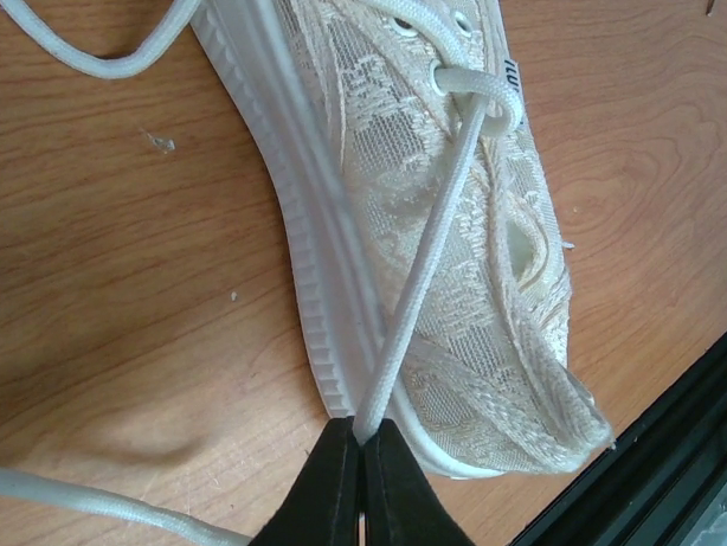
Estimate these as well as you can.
depth diff point (311,429) - point (432,244) ... 0.05m
point (116,326) camera distance ... 0.13m
distance camera to point (124,415) ... 0.13m
lens-to-point (122,348) distance ... 0.13m
camera distance point (246,77) minus point (378,480) ... 0.07m
